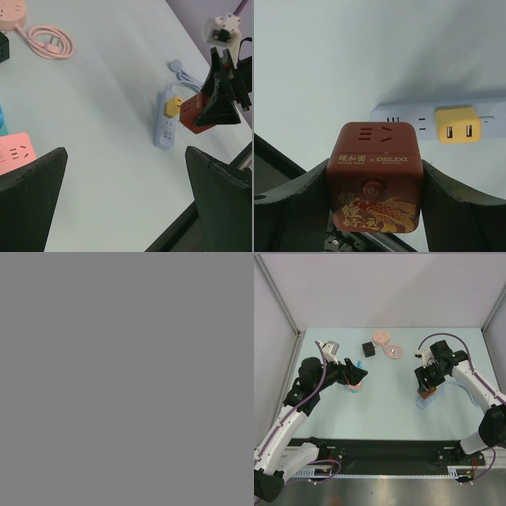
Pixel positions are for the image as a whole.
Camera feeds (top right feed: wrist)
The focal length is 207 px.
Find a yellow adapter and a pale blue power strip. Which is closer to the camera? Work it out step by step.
Yellow adapter: at (457, 125), depth: about 19.1 cm
Pale blue power strip: at (411, 113), depth: about 24.8 cm
Comparison: 19.1 < 24.8
Answer: yellow adapter
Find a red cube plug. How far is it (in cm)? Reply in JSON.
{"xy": [374, 162], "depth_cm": 11.3}
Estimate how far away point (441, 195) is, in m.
0.09
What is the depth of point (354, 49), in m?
0.25
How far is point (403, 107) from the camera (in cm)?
25.3
